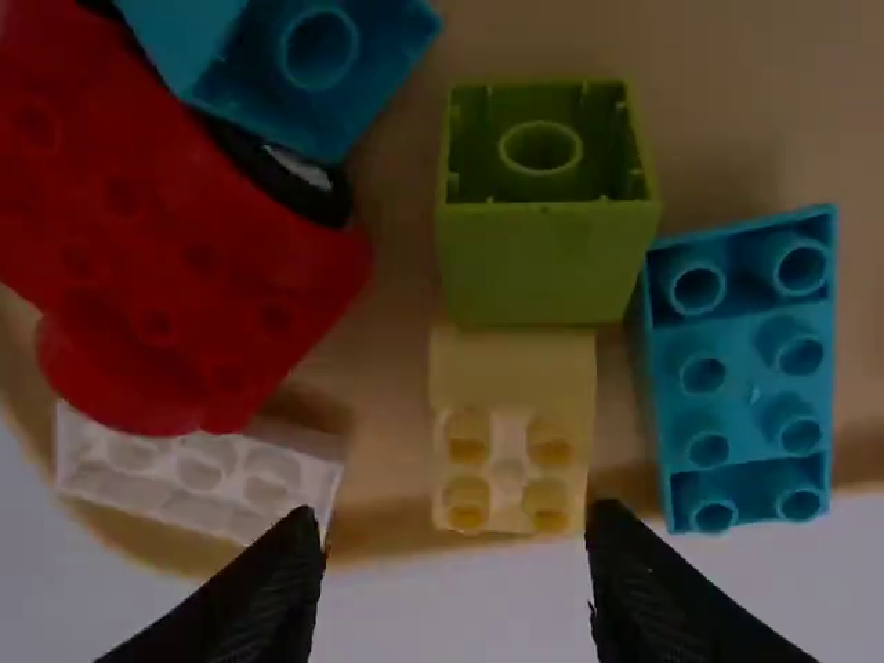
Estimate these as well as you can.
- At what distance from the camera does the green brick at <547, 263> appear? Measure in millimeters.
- 85 millimeters
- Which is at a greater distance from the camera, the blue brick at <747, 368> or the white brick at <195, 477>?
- The white brick
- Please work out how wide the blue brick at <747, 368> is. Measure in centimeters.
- 3.3 centimeters
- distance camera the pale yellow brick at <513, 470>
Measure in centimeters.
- 11.0 centimeters
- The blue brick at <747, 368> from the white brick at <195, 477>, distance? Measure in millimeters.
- 117 millimeters
